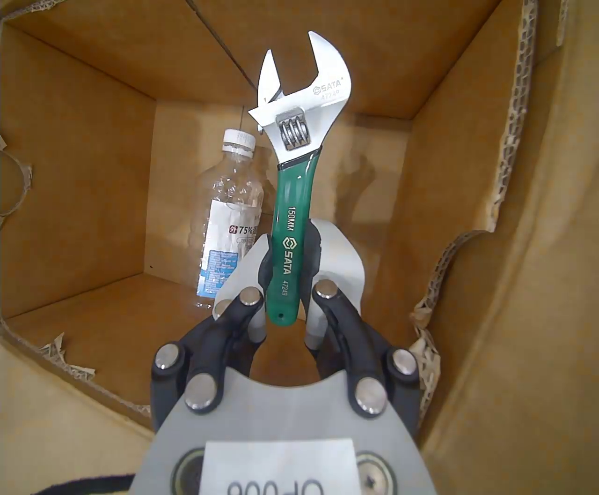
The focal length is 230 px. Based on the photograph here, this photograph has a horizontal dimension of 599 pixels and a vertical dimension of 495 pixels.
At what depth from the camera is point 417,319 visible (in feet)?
0.336

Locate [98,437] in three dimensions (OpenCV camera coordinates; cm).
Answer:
(-11.0, 11.6, 12.2)

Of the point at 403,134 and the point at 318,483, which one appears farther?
the point at 403,134

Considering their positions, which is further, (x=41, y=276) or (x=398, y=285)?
(x=41, y=276)

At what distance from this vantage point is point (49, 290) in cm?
19.7

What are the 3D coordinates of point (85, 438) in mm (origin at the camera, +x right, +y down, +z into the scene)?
(-119, 118, 122)

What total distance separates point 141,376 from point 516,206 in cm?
22.5

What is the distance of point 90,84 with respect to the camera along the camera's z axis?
0.193 m

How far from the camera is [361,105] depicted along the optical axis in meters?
0.186

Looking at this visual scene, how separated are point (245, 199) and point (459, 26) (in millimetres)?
175

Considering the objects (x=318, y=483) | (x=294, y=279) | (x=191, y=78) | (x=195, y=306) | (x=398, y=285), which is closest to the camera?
(x=318, y=483)

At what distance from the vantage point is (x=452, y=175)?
104 millimetres

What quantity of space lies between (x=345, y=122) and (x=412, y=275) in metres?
0.160

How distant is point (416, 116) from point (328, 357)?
201 millimetres

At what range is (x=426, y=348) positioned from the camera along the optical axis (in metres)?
0.093

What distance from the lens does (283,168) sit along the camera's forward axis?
110 millimetres

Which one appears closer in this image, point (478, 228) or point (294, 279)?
point (478, 228)

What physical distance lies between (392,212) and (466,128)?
122 millimetres

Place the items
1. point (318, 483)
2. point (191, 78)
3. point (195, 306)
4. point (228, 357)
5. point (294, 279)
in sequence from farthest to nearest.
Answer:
point (195, 306) → point (191, 78) → point (294, 279) → point (228, 357) → point (318, 483)

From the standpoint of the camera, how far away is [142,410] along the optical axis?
134 millimetres

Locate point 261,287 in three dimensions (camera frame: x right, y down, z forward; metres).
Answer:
(-0.011, 0.020, 0.094)

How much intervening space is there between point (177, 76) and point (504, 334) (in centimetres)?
27.1

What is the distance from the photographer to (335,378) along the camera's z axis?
2.44 inches
